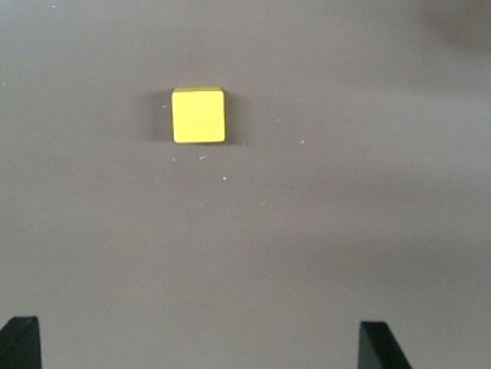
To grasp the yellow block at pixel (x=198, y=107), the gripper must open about 49 mm.
